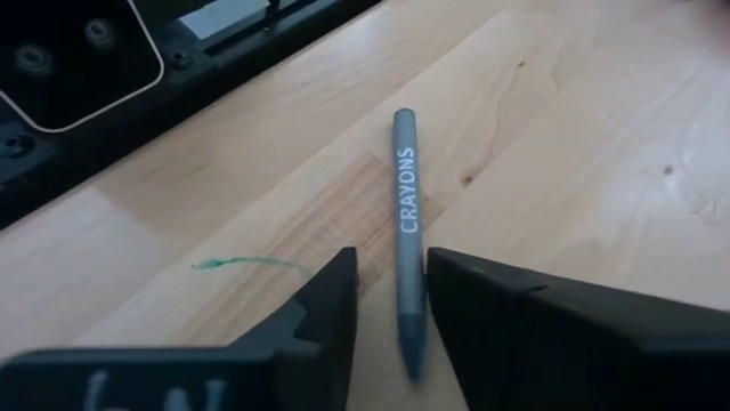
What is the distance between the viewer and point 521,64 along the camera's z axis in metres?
0.159

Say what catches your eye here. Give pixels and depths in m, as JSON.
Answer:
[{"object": "grey crayon", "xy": [406, 195], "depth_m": 0.119}]

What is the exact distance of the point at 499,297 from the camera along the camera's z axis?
2.80 inches

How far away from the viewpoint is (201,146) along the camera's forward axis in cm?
13.1

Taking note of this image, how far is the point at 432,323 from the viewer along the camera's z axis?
4.13 inches

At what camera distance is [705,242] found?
12.2 cm

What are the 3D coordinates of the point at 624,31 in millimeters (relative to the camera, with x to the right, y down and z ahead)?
(122, -81, 174)

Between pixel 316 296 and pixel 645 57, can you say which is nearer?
pixel 316 296

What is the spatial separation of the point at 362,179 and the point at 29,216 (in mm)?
105

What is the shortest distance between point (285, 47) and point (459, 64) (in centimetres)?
7.5

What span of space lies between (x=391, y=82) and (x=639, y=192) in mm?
99

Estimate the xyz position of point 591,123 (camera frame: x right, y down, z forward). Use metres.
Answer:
(0.088, -0.031, 0.145)

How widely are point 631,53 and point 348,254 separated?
0.533ft

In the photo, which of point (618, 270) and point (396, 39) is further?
point (396, 39)

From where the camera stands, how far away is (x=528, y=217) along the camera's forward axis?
0.404ft

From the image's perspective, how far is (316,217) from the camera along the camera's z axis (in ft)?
0.392

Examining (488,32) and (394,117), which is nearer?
(394,117)

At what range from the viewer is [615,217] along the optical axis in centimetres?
12.5
